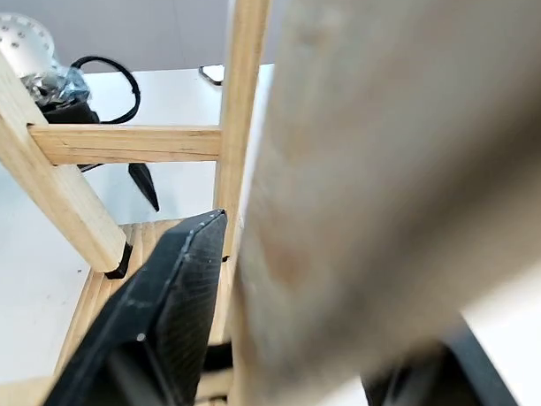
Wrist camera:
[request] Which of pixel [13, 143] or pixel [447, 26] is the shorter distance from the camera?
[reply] pixel [447, 26]
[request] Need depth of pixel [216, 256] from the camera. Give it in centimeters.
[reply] 8.7 cm
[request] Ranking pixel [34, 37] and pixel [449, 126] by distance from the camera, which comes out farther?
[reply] pixel [34, 37]
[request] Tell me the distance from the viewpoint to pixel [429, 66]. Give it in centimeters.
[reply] 7.2 cm
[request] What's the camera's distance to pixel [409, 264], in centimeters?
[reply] 7.5 cm
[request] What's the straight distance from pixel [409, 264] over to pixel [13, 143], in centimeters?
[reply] 21.5 cm
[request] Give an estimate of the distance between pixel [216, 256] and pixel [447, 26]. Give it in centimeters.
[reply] 9.0 cm
